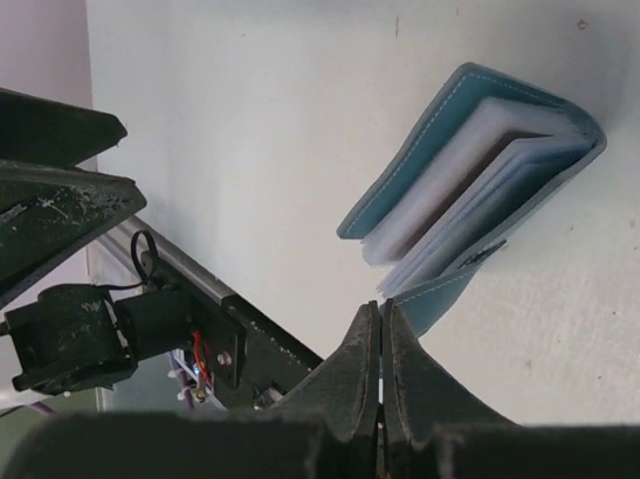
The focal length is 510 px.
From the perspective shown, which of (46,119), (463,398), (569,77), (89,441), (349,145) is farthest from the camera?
(349,145)

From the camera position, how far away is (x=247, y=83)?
1.303ft

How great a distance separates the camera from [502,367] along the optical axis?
0.260m

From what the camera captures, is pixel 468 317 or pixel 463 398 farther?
pixel 468 317

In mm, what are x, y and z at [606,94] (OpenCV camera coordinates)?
(119, -61, 198)

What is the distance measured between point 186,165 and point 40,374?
8.42 inches

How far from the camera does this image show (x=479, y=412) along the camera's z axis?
2.76 inches

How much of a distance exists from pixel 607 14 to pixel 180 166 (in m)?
0.401

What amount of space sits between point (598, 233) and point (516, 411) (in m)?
0.109

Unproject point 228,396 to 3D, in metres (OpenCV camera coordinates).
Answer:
(-0.088, 0.155, 0.505)

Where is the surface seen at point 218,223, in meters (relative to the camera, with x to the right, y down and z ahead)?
(-0.090, -0.014, 0.472)

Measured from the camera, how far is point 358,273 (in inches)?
13.27

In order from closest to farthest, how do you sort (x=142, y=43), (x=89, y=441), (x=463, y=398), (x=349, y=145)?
(x=89, y=441) → (x=463, y=398) → (x=349, y=145) → (x=142, y=43)

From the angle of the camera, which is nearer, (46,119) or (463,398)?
(463,398)

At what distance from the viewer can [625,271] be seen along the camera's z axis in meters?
0.203

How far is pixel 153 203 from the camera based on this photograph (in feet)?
1.878

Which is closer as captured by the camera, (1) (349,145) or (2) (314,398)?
(2) (314,398)

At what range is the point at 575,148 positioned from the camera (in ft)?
0.601

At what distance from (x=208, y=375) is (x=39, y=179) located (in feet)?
1.226

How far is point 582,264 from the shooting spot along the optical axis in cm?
21.7

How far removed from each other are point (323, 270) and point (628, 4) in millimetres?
245

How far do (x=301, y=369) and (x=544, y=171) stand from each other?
0.921 ft

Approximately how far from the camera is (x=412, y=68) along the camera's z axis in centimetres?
27.4
